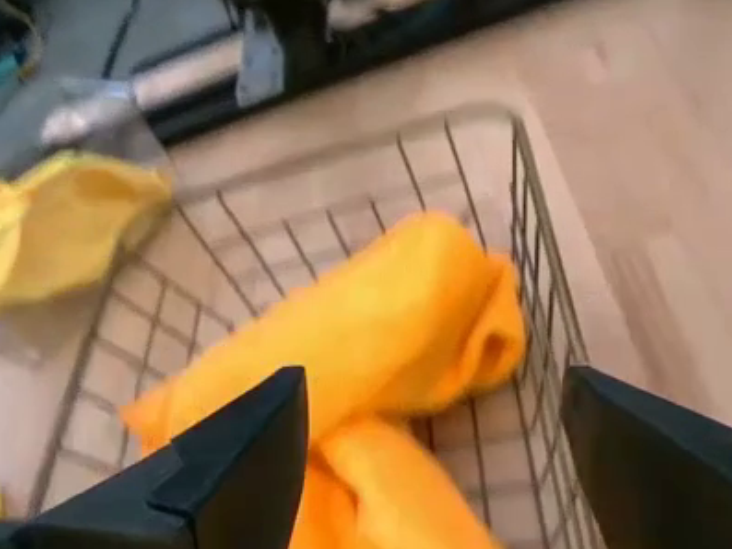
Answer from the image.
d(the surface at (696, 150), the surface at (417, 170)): 20.0 cm
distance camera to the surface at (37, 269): 48.3 cm
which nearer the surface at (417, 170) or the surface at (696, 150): The surface at (696, 150)
